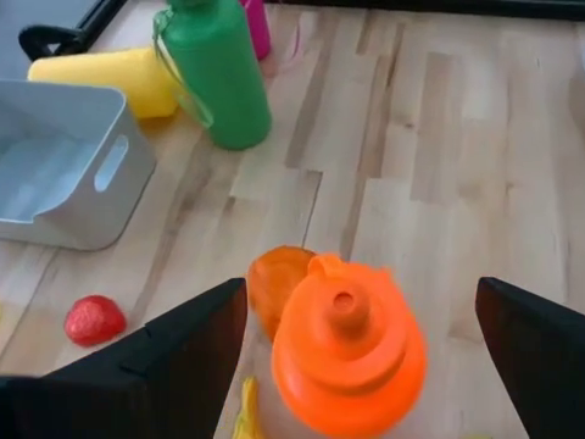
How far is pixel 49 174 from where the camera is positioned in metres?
0.442

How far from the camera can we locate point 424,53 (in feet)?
1.525

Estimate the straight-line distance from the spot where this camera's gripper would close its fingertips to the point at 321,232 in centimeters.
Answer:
25.3

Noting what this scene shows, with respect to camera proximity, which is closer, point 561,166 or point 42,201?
point 561,166

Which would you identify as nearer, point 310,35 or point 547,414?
point 547,414

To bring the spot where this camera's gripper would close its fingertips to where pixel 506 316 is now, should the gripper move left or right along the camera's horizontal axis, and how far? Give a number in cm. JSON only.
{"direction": "right", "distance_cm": 3.0}

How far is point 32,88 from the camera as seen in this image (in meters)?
0.403

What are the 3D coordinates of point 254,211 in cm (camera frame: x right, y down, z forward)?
(-3.6, -0.8, 38.4)

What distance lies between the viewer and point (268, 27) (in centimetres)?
53.0

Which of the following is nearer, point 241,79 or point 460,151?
point 241,79

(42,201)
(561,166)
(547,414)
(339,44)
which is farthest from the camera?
(339,44)

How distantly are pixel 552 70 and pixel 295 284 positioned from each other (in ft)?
1.296

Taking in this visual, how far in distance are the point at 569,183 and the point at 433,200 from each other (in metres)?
0.130

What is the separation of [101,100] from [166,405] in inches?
15.39

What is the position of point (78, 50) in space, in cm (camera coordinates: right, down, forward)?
(-27.6, -22.0, 53.9)

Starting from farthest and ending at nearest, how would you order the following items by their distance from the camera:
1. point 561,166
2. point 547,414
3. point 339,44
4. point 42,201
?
point 339,44, point 42,201, point 561,166, point 547,414

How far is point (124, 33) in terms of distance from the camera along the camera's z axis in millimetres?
567

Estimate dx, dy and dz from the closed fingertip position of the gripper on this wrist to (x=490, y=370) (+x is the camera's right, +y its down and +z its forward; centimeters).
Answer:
(12.7, 9.2, 17.1)

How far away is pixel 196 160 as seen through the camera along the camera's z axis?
42.7cm

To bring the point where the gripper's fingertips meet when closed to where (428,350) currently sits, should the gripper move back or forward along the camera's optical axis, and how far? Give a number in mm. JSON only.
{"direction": "forward", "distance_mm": 187}

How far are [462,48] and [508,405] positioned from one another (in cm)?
39.6

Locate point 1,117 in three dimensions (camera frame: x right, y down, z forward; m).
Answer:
(-0.306, -0.108, 0.446)

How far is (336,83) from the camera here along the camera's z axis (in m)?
0.458

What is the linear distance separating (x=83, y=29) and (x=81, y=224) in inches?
13.40

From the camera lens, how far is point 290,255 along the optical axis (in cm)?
28.6

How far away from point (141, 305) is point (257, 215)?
0.128 meters

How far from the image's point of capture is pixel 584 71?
41.4 cm
